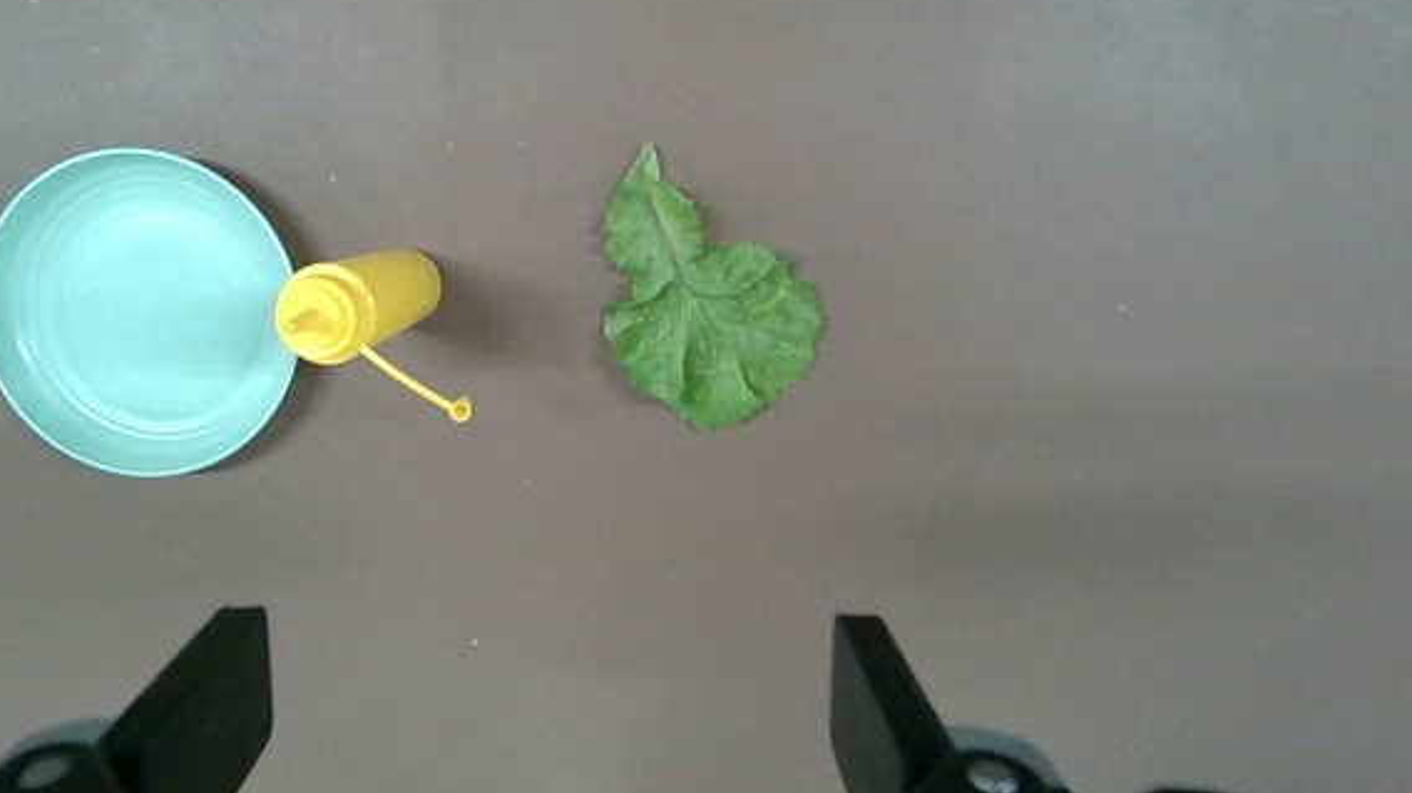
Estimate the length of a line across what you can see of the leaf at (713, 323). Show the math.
Actual size ≈ 14.1 cm
Opposite edges: (607, 233), (786, 386)
Size in pixels = sqrt((786 - 607)^2 + (386 - 233)^2) = 235 px
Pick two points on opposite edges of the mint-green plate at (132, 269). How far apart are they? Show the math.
Actual size ≈ 19.7 cm
Opposite edges: (136, 150), (136, 476)
Size in pixels = 476 - 150 = 326 px
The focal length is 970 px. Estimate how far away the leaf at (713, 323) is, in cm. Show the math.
Depth = focal length * actual size / size in pixels = 970 * 14.1 / 235 = 58.2 cm
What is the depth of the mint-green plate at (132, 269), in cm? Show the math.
Depth = focal length * actual size / size in pixels = 970 * 19.7 / 326 = 58.6 cm
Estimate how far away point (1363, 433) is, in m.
0.567
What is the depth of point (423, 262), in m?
0.564
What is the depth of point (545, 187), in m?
0.576
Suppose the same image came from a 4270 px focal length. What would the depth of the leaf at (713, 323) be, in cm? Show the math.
Depth = focal length * actual size / size in pixels = 4270 * 14.1 / 235 = 256.2 cm
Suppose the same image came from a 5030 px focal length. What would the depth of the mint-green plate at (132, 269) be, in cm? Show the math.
Depth = focal length * actual size / size in pixels = 5030 * 19.7 / 326 = 304.0 cm
